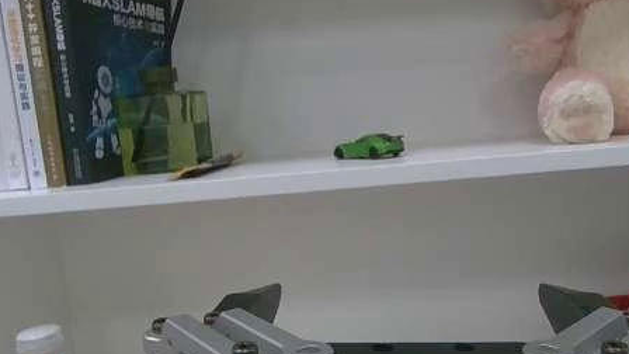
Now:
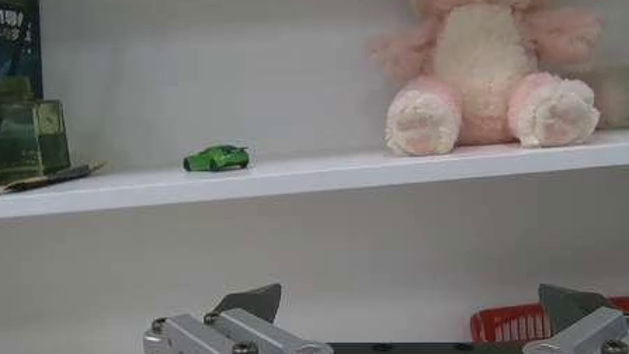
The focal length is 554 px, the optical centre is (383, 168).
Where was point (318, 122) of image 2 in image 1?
[439, 114]
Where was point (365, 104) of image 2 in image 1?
[487, 96]
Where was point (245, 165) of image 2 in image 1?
[397, 153]
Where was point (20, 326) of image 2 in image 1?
[142, 314]
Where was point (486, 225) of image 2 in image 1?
[601, 215]
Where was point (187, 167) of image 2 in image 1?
[339, 155]
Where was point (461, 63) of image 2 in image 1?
[606, 55]
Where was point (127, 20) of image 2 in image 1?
[255, 14]
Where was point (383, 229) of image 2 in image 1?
[501, 219]
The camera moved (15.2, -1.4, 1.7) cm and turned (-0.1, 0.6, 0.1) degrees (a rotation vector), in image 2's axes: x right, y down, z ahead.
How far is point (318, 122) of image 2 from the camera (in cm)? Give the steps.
Same point in image 1: (439, 114)
Lens distortion: small
Corrected for the turn = (439, 114) rotated by (0.1, -0.6, -0.1) degrees = (433, 113)
Parallax in x = 433 - 318 = 115 px
Pixels from centre = 433 - 383 = 50 px
Depth = (focal length × move right - pixels from centre × move ahead) / parallax = (554 × 15.2 - 50 × 1.7) / 115 = (8420.8 - 85) / 115 = 8335.8 / 115 = 72.5 cm
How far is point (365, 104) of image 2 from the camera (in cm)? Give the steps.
Same point in image 1: (487, 96)
Lens distortion: small
Corrected for the turn = (487, 96) rotated by (0.1, -0.6, -0.1) degrees = (481, 95)
Parallax in x = 481 - 365 = 116 px
Pixels from centre = 481 - 383 = 98 px
Depth = (focal length × move right - pixels from centre × move ahead) / parallax = (554 × 15.2 - 98 × 1.7) / 116 = (8420.8 - 166.6) / 116 = 8254.2 / 116 = 71.2 cm
